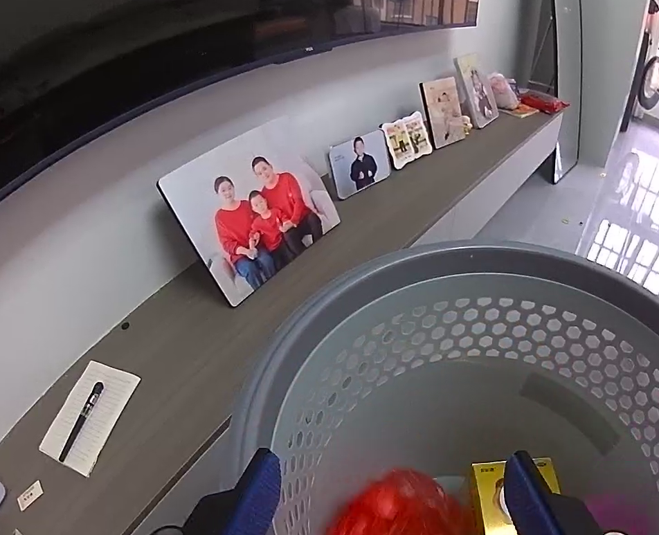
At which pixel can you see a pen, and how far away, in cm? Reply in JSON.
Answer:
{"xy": [80, 424], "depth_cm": 53.5}

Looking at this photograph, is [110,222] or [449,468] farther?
[110,222]

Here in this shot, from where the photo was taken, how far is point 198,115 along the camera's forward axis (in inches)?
26.87

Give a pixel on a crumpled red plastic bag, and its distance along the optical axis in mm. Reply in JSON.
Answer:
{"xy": [396, 532], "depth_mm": 232}

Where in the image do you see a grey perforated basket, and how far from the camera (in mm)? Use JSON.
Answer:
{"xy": [364, 300], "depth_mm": 227}

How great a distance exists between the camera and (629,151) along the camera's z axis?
7.138 feet

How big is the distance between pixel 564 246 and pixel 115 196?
1.430 m

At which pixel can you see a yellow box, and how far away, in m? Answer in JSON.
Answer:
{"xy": [489, 508], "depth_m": 0.239}

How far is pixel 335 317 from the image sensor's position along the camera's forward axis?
21.4 cm

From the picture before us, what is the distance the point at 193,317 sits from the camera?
682 millimetres

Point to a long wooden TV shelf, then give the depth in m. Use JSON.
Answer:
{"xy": [171, 341], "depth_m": 0.644}

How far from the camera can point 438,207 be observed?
2.938ft

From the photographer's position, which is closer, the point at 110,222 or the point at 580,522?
the point at 580,522

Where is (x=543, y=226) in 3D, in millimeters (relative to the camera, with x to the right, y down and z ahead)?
(807, -184, 1489)

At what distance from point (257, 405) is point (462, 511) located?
195mm

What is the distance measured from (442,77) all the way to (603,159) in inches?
51.85

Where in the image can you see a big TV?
(81,37)

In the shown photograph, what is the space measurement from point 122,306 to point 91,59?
425 millimetres

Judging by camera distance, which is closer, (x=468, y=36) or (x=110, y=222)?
(x=110, y=222)

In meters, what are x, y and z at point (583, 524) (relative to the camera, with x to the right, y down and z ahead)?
(0.050, 0.050, 0.062)

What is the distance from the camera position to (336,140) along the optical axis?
97.3 cm

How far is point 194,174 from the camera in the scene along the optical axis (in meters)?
0.657

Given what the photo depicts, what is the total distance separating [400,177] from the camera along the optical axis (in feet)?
3.258
